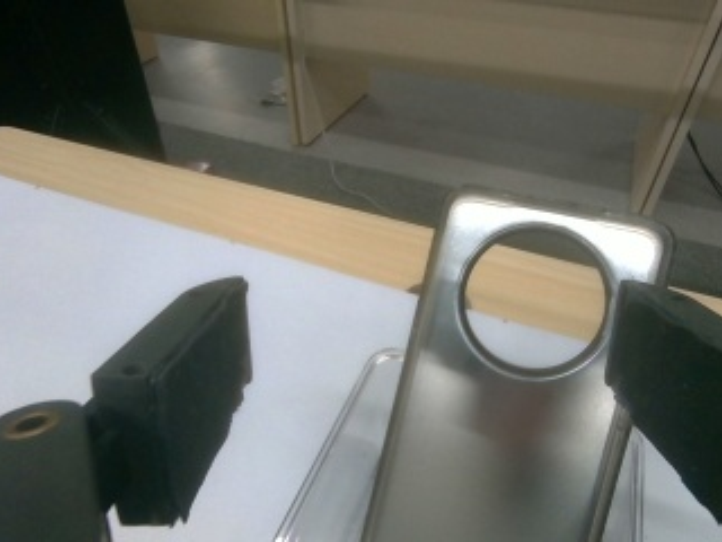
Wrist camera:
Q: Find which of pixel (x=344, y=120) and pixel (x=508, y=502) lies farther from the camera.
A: Pixel (x=344, y=120).
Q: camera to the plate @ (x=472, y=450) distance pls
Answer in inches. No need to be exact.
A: Approx. 7 inches.
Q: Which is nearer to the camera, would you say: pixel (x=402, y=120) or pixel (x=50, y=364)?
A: Pixel (x=50, y=364).
